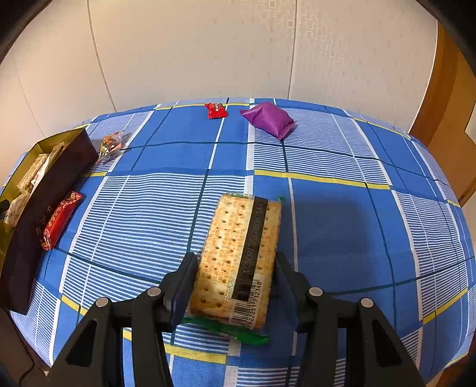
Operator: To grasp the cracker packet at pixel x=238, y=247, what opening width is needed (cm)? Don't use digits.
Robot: Five centimetres
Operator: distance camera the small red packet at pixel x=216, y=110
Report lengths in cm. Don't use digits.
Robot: Twenty-four centimetres
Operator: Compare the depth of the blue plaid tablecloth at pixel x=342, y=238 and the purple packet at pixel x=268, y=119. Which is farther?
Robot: The purple packet
